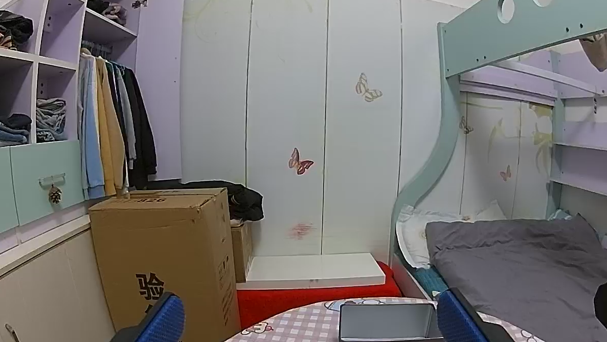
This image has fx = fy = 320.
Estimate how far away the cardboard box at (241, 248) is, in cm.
142.0
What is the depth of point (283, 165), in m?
1.572
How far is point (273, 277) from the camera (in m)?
1.398
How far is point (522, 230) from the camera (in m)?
1.318
